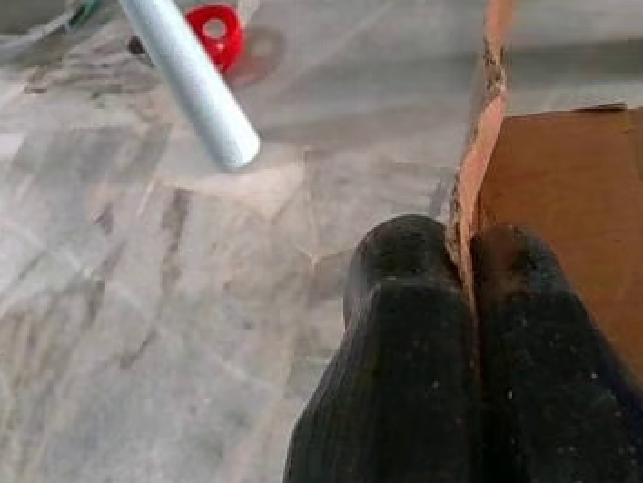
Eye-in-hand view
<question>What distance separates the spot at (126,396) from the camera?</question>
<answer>The camera is 1.000 meters from the spot at (126,396).</answer>
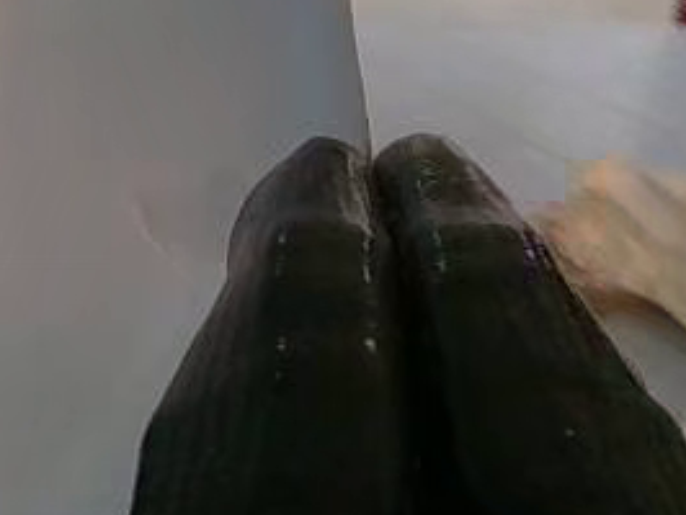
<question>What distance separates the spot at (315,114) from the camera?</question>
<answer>The camera is 0.118 meters from the spot at (315,114).</answer>
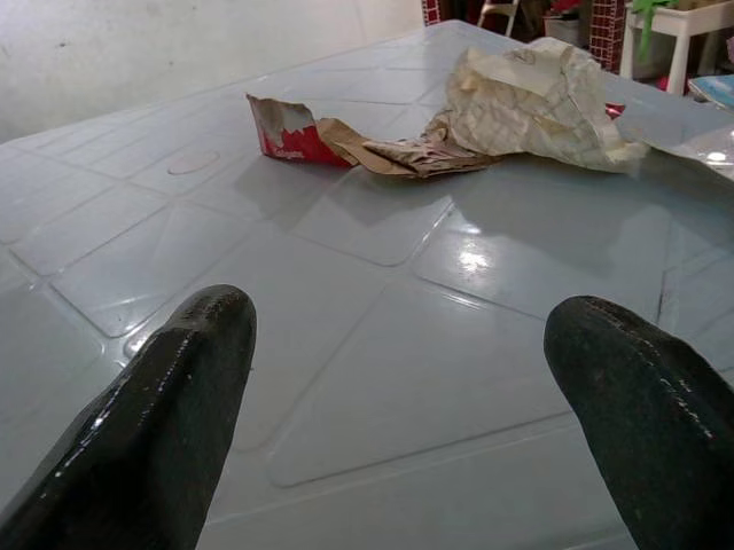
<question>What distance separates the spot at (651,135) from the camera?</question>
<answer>The camera is 0.280 meters from the spot at (651,135).</answer>
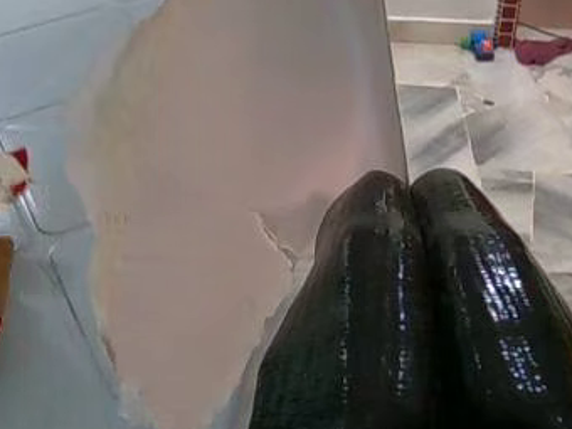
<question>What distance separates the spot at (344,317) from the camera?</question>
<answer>The camera is 0.065 meters from the spot at (344,317).</answer>
